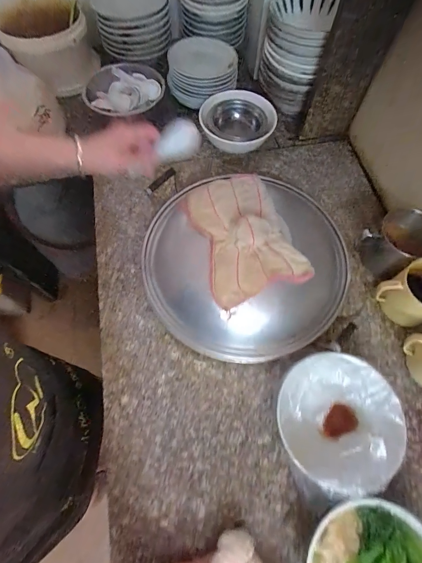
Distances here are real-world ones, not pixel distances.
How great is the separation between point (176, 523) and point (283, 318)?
0.343 meters

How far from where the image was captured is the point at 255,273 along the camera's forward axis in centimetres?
49.3

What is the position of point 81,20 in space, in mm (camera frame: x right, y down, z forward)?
(-330, -666, 769)

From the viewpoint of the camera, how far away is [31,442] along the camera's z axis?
0.959ft

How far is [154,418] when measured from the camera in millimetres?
497

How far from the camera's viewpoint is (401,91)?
0.686 m

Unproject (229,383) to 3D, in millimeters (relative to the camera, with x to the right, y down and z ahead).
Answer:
(31, 177, 520)

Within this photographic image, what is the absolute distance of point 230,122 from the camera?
0.784 metres

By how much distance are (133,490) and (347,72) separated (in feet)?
2.834

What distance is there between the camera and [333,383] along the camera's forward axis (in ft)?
1.549

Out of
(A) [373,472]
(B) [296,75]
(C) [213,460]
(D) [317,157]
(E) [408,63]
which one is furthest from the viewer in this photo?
(D) [317,157]

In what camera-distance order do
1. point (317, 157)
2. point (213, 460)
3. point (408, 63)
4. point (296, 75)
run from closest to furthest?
1. point (213, 460)
2. point (408, 63)
3. point (296, 75)
4. point (317, 157)

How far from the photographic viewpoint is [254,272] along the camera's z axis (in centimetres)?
49.3

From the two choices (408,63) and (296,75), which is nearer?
(408,63)

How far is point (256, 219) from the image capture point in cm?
50.9

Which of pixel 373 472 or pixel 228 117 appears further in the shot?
pixel 228 117

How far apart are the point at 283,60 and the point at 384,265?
534 mm

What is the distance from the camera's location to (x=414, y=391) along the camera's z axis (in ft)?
1.705

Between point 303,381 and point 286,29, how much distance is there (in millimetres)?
695

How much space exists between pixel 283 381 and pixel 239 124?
2.095 feet

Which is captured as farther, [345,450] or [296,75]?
[296,75]

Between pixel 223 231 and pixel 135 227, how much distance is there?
23.0 centimetres

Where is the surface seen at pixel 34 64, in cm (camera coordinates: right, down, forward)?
(-45.6, -56.2, 78.0)
